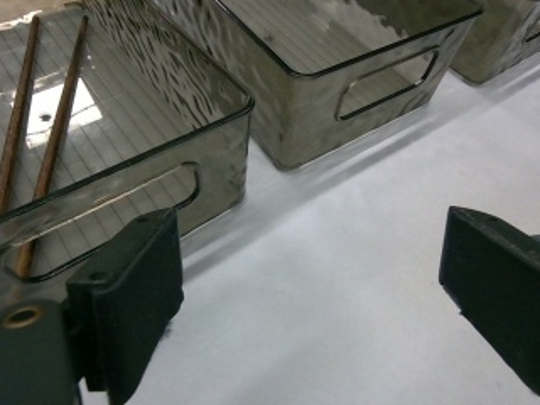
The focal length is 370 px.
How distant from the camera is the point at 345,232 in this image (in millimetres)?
219

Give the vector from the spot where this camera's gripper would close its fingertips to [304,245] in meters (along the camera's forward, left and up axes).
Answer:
(0.099, -0.006, -0.017)

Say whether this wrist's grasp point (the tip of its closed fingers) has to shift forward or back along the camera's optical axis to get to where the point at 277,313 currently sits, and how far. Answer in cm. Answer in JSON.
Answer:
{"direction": "forward", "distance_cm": 7.6}

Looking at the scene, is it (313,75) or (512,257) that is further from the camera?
(313,75)

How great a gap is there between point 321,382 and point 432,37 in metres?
0.202

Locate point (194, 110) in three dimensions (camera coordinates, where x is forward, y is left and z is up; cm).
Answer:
(22.9, 4.6, 5.7)

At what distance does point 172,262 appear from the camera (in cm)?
9.3

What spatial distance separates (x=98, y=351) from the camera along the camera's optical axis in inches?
2.61

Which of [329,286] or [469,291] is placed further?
[329,286]

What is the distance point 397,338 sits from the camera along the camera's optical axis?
18.6 cm

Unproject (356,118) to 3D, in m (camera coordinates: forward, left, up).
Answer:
(0.238, -0.057, 0.055)

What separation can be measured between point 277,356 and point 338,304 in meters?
0.042

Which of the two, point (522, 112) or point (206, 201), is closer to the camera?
point (206, 201)

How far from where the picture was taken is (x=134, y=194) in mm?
221

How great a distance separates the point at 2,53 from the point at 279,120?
232mm

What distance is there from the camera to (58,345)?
0.056 m

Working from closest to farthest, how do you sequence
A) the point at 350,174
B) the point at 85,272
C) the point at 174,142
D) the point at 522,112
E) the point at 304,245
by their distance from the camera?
1. the point at 85,272
2. the point at 174,142
3. the point at 304,245
4. the point at 350,174
5. the point at 522,112

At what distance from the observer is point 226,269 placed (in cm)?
20.1

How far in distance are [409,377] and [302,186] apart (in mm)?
122

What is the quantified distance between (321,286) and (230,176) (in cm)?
7.7

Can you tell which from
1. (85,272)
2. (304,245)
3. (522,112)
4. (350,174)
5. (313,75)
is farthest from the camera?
(522,112)

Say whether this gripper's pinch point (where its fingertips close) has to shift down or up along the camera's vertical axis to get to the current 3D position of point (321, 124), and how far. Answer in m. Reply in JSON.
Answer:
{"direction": "up", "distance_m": 0.054}

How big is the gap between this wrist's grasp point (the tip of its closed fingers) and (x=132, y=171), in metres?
0.077

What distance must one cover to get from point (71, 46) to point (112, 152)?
123 mm

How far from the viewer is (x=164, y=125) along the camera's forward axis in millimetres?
254

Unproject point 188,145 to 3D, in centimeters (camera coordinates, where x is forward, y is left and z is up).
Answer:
(15.4, 3.4, 2.3)

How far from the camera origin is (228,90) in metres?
0.179
